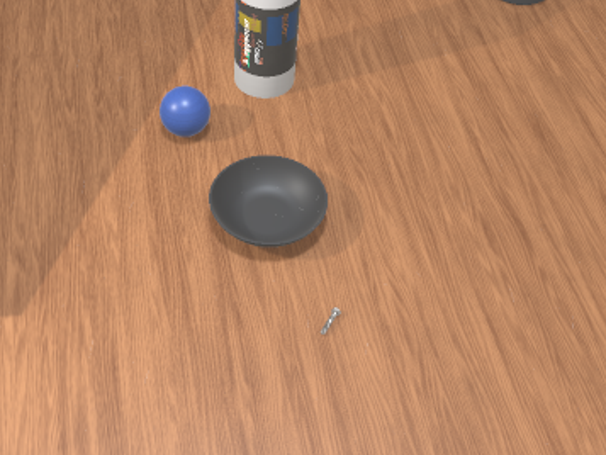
- point (581, 185) / the bowl seen at (269, 201) distance (meters): 0.42
- point (111, 292) distance from the ball seen at (184, 111) (meters): 0.27
- point (24, 308) z distance from camera (meters): 1.02
- point (218, 51) or the bowl seen at (269, 201) in front: bowl seen at (269, 201)
- front-most of point (274, 129), point (111, 292): point (111, 292)
- depth of the ball seen at (184, 111) (meters): 1.16
- camera depth of point (38, 172) (meters): 1.15
- measured depth of point (274, 189) (meters): 1.15
